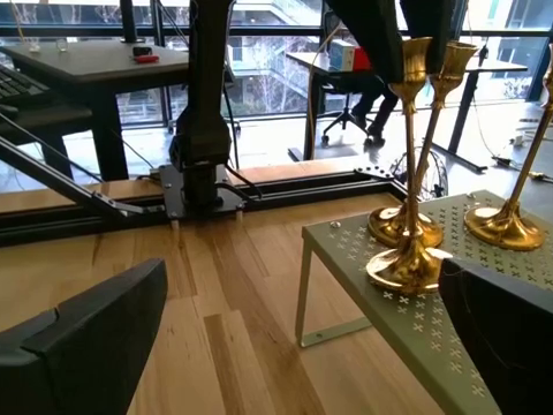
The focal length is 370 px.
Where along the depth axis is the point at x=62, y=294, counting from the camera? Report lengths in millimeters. 469 millimeters
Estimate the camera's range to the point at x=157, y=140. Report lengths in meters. 3.324 meters
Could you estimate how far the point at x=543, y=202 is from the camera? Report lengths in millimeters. 2596 millimeters
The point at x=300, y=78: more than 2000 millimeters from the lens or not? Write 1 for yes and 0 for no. 1
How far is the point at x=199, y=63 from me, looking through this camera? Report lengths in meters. 0.490 meters
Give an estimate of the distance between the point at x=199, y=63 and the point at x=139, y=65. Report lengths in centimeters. 66.0 centimeters
